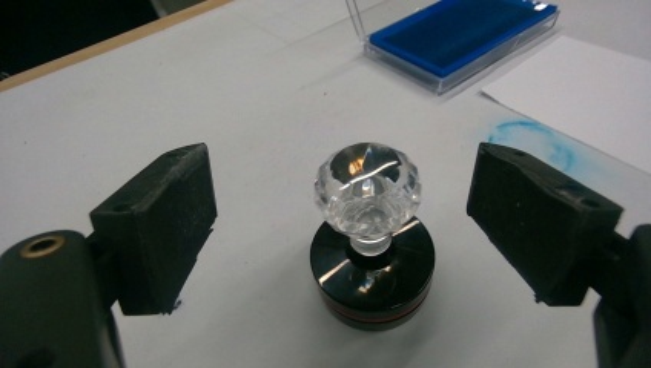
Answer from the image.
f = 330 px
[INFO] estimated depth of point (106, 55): 36.0 centimetres
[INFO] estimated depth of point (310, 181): 20.0 centimetres
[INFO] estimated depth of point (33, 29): 137.4 centimetres
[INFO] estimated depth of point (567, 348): 12.7 centimetres
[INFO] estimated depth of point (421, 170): 19.5 centimetres
